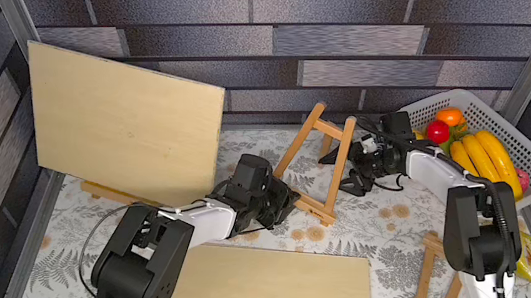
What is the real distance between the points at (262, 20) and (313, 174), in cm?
38.9
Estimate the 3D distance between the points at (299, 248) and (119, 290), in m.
0.513
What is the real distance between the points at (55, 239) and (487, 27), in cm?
110.2
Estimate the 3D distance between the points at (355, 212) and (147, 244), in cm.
58.1
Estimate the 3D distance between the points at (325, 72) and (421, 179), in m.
0.437
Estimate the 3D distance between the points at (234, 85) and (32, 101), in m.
0.475
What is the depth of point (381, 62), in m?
1.123
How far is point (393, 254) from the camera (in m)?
0.992
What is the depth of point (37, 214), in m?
1.119
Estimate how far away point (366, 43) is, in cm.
108.7
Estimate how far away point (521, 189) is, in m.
1.031
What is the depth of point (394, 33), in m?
1.066
